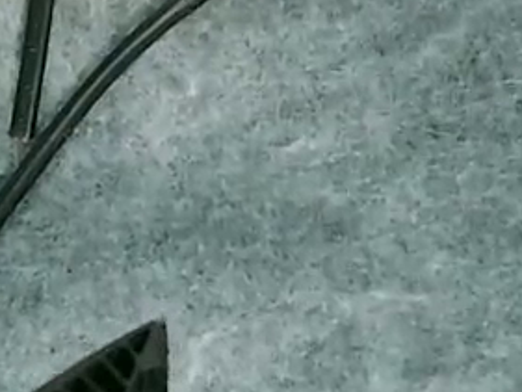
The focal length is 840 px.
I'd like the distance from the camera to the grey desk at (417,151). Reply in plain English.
The grey desk at (417,151) appears at a camera distance of 18.0 cm.
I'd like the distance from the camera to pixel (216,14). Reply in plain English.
Pixel (216,14) appears at a camera distance of 18.4 cm.
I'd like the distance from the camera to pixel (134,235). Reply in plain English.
Pixel (134,235) appears at a camera distance of 18.3 cm.
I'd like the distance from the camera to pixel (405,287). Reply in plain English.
Pixel (405,287) appears at a camera distance of 17.9 cm.
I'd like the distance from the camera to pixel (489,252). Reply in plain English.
Pixel (489,252) appears at a camera distance of 17.8 cm.
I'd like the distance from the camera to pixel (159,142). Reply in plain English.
Pixel (159,142) appears at a camera distance of 18.4 cm.
